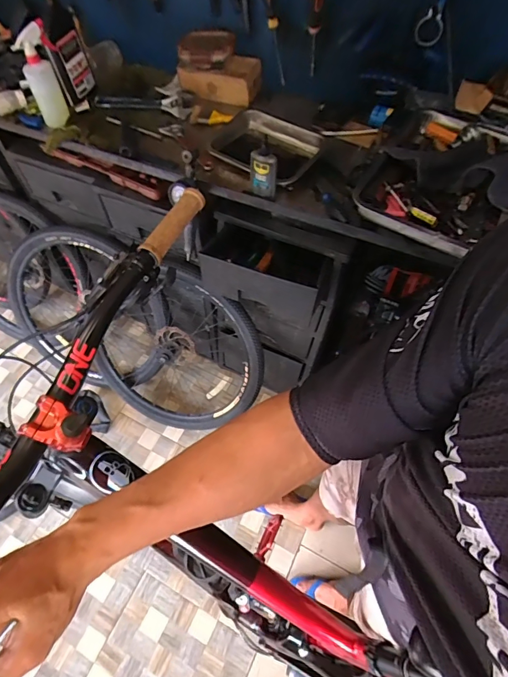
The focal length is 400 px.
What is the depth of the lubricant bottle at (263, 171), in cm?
83.6
